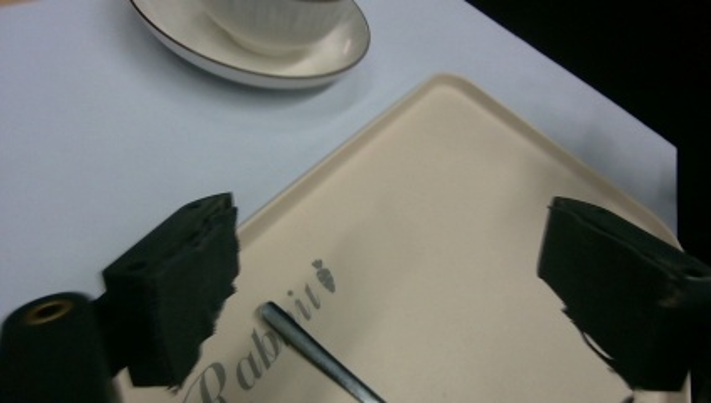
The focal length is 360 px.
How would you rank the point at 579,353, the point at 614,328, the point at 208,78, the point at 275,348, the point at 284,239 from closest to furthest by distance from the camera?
1. the point at 614,328
2. the point at 275,348
3. the point at 284,239
4. the point at 579,353
5. the point at 208,78

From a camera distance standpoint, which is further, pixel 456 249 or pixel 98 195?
pixel 456 249

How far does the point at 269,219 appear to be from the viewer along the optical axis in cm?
19.9

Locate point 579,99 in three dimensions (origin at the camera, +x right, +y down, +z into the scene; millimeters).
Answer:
(277, -124, 443)

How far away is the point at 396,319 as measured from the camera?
0.20 metres

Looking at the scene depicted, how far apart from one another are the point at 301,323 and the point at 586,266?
0.437 ft

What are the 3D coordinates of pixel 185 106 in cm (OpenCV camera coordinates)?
(-10.9, -6.1, 23.3)

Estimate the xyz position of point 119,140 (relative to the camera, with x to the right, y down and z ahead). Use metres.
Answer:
(-0.132, -0.034, 0.204)

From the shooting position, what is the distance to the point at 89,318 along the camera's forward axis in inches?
2.21

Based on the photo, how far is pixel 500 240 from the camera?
25.8cm

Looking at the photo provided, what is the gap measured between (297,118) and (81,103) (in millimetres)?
129

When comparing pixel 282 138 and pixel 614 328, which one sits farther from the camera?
pixel 282 138

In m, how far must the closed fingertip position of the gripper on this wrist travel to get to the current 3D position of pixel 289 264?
0.10

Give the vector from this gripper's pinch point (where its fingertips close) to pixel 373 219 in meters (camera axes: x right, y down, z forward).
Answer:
(0.001, 0.005, 0.117)

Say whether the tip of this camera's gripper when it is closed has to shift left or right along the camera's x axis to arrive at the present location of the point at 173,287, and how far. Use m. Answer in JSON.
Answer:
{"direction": "left", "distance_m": 0.043}

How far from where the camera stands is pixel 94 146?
0.644 ft

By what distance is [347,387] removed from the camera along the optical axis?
0.17m

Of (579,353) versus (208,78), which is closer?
(579,353)

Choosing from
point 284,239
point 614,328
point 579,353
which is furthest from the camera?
point 579,353

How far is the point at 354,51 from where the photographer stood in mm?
289

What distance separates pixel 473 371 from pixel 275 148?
17.7 centimetres

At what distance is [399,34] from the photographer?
38.6 centimetres

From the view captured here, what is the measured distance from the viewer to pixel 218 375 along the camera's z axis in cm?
15.3

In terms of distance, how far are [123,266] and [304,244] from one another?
14.2cm

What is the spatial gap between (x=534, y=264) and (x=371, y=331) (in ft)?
0.46

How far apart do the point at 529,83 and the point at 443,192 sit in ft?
0.81

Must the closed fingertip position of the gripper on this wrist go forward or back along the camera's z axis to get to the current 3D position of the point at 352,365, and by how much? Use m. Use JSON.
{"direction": "forward", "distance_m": 0.062}
